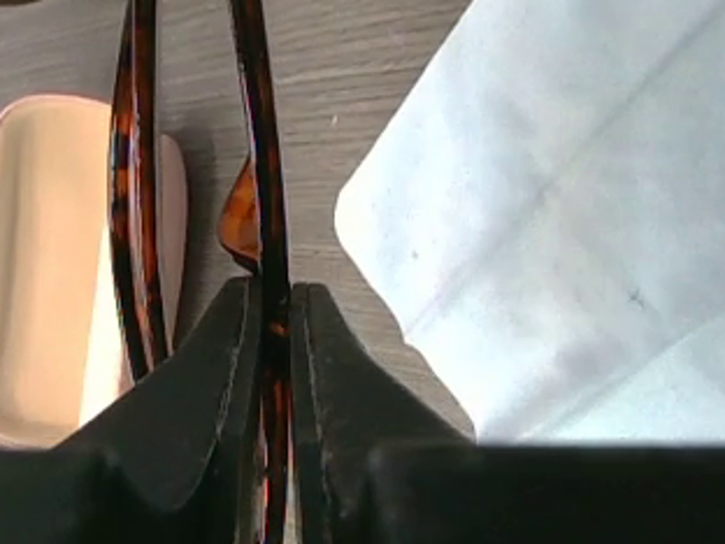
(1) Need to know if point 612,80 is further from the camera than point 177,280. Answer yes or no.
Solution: No
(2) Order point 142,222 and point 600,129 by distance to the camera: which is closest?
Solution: Point 142,222
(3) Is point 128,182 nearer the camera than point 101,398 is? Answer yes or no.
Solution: Yes
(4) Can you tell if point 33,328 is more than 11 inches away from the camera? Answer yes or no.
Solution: Yes
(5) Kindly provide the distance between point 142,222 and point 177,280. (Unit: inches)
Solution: Around 8.1 inches
